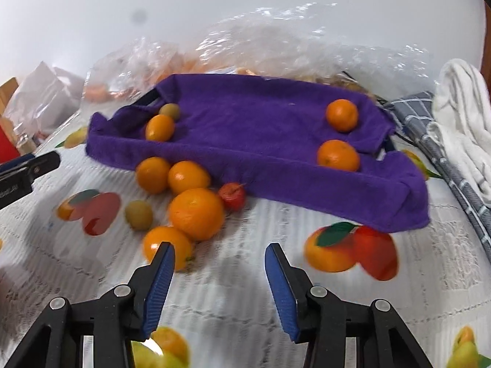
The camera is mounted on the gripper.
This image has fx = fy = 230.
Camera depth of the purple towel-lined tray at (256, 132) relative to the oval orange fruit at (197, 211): farther.
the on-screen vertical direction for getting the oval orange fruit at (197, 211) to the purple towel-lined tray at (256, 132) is up
